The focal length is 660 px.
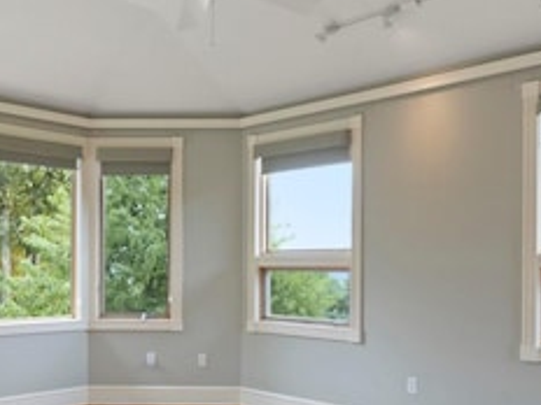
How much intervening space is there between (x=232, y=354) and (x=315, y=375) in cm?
88

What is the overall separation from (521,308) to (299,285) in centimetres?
191

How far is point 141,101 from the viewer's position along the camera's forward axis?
5.84 metres

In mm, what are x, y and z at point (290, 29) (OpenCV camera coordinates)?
(112, -1210, 4903)

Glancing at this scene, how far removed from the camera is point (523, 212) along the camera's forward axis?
14.8 feet

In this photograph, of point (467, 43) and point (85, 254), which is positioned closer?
point (467, 43)

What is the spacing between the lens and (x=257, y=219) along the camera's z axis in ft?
19.6

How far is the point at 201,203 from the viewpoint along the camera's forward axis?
5.98m

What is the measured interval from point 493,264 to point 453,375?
83 cm

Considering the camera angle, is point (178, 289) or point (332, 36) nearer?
point (332, 36)

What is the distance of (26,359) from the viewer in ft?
17.5

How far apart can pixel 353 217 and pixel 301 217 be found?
0.56 m

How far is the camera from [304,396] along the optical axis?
547 centimetres

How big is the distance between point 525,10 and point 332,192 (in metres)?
1.99

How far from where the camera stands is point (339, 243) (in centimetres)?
552

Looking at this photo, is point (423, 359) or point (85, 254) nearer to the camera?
point (423, 359)

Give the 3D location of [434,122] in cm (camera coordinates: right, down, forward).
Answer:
(116, -55, 500)

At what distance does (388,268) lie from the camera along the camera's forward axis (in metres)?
5.14

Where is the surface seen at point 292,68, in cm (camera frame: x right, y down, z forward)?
(14, -102, 535)

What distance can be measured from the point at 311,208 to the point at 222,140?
3.43 ft

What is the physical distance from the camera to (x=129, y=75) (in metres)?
5.55
